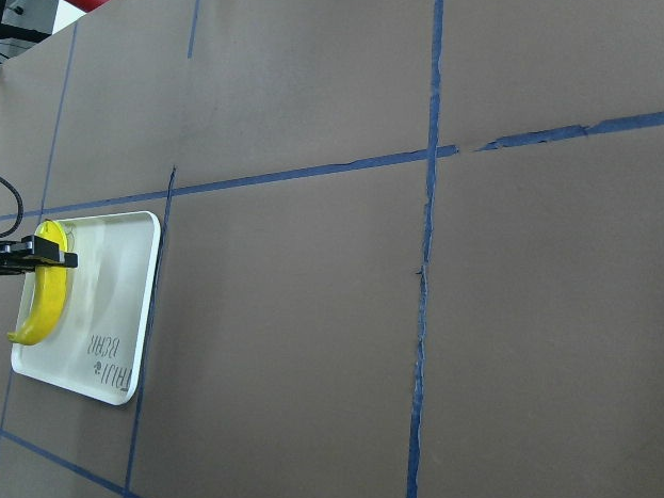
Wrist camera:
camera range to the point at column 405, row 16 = 50 cm
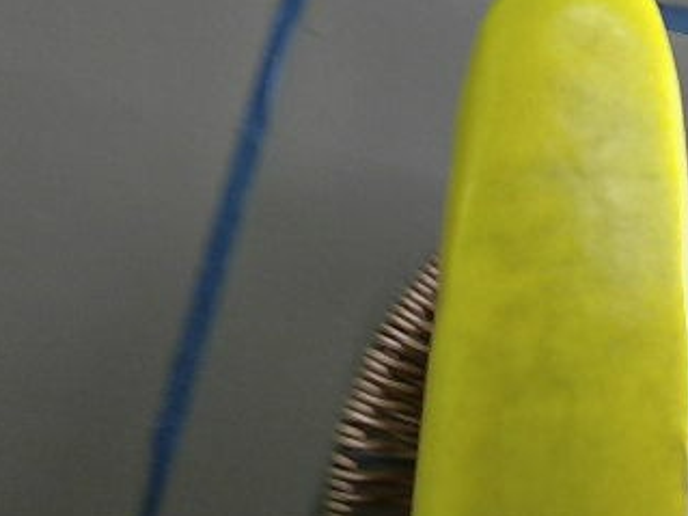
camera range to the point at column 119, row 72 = 42 cm
